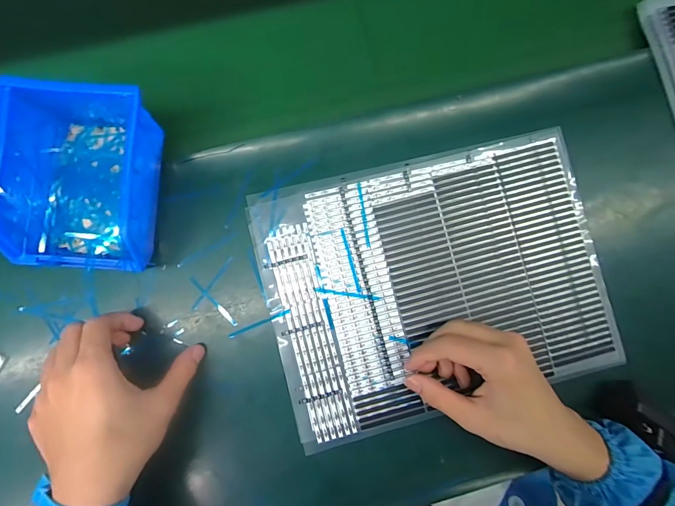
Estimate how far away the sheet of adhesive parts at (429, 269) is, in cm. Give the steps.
Opposite edges: (272, 324), (593, 245)
Actual size: about 30.8 cm
Size in the image = sqrt((593 - 272)^2 + (324 - 245)^2) = 331 px
Focal length: about 390 px
Distance = focal length * actual size / size in the image = 390 * 30.8 / 331 = 36.3 cm
